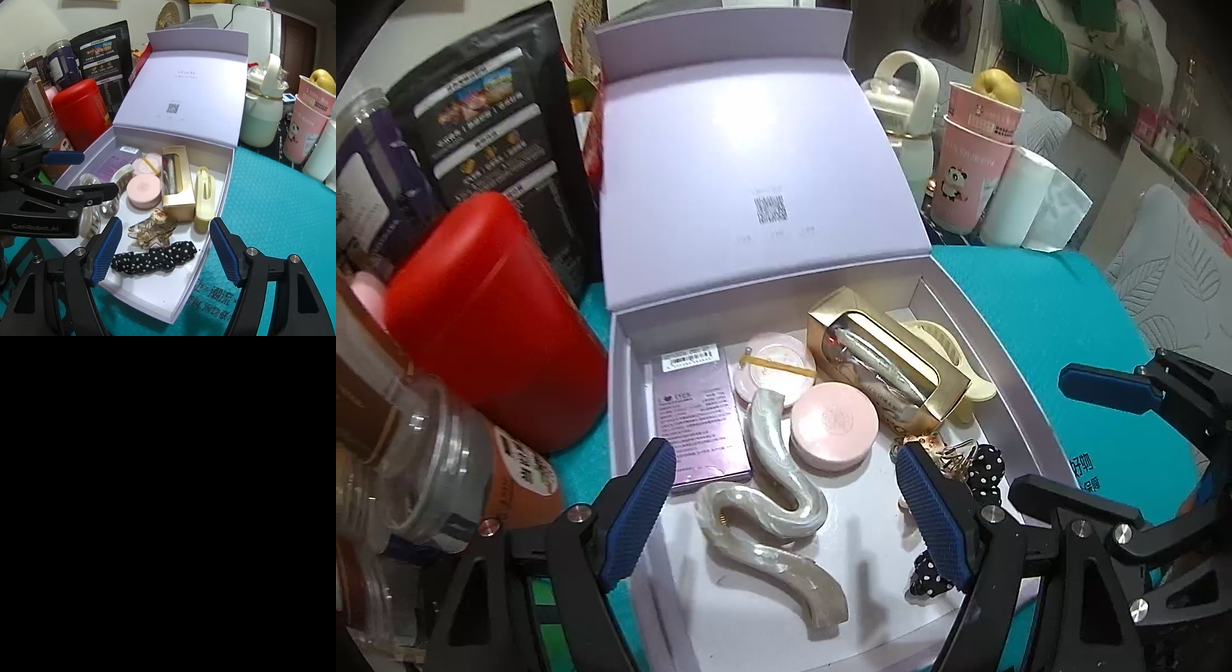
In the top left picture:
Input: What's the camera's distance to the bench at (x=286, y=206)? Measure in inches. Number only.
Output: 7.6
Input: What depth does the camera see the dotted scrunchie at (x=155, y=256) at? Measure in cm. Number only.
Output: 15.2
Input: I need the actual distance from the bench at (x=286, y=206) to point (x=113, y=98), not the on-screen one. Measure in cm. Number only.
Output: 40.6
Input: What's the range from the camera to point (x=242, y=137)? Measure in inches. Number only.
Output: 11.7
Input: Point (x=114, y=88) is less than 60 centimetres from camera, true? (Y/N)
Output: Y.
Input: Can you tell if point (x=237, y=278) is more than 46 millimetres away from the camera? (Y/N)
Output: Y.
